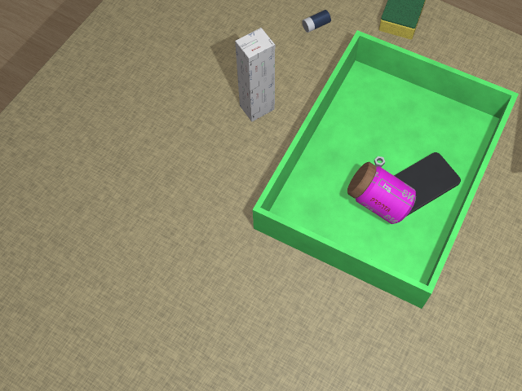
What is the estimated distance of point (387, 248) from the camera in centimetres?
114.3

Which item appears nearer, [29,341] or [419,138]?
[29,341]

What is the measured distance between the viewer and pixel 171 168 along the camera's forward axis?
3.996ft

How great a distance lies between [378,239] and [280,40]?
444 mm

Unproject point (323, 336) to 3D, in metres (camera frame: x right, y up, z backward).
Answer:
(0.097, -0.219, -1.083)

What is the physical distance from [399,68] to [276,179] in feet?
1.11

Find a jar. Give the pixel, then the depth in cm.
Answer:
(382,193), 109.2 cm

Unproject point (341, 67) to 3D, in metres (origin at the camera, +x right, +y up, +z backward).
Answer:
(0.140, 0.224, -1.217)

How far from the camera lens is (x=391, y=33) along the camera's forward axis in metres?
1.34

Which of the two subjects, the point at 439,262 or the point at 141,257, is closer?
the point at 439,262

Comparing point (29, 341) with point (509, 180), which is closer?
point (29, 341)

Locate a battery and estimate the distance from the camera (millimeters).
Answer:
(316, 20), 1327 millimeters

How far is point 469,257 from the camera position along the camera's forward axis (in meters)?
1.14

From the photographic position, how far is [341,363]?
106.4 cm

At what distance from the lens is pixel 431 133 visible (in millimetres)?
1239

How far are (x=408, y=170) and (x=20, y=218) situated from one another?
0.66 metres

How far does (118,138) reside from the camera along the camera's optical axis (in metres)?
1.25

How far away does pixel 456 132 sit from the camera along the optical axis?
1.24 m

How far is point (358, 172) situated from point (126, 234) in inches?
15.66
